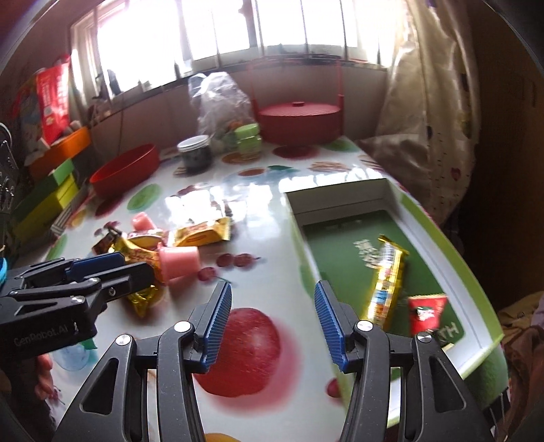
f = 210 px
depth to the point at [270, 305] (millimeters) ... 180
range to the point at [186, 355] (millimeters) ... 61
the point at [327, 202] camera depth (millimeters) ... 257
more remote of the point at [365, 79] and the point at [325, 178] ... point at [365, 79]
